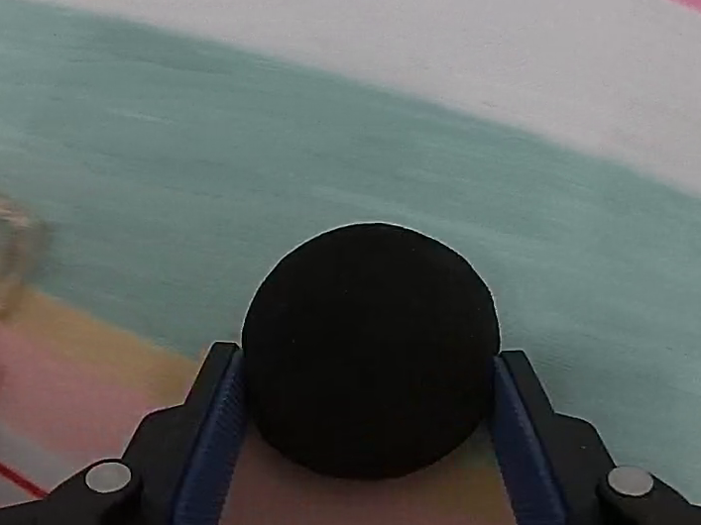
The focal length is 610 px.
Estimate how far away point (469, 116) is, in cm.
16.0
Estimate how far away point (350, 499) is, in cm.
11.4
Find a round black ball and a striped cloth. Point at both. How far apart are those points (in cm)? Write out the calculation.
Round black ball: pixel (372, 334), depth ~ 11.7 cm
Striped cloth: pixel (207, 52), depth ~ 16.9 cm
Gap across the image ~ 8.3 cm
Depth gap = 16.9 - 11.7 = 5.2 cm
Straight-line distance = sqrt(gap across the image**2 + depth gap**2) = sqrt(8.3**2 + 5.2**2) = 9.8 cm
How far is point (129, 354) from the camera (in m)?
0.127
